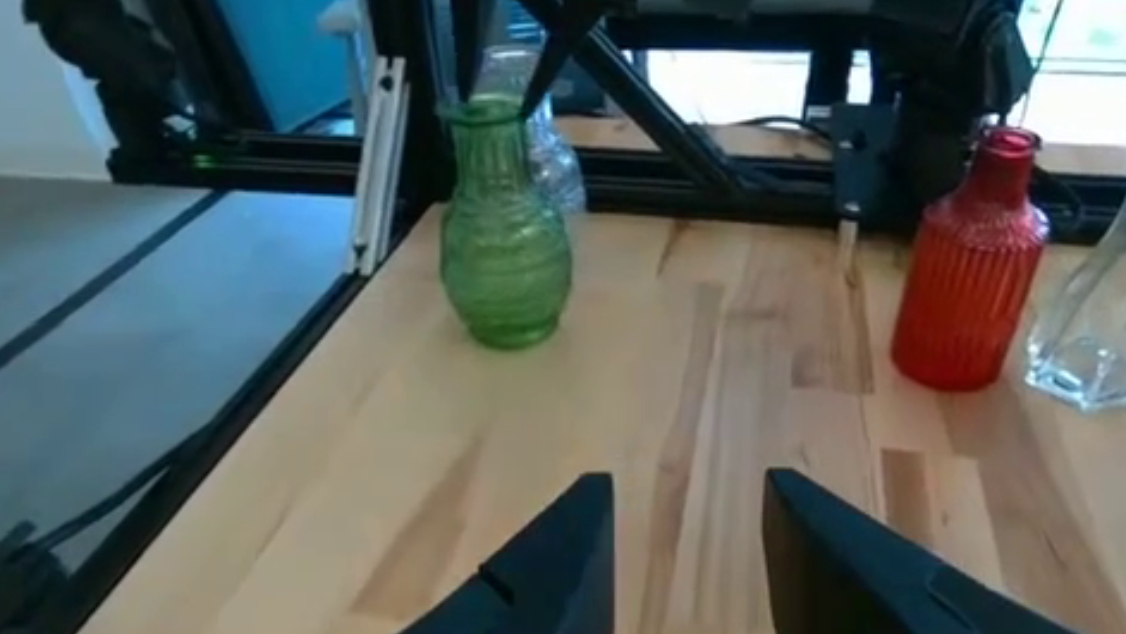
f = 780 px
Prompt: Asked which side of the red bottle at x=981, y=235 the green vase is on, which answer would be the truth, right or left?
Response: left

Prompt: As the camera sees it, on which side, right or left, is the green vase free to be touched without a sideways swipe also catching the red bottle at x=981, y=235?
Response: left

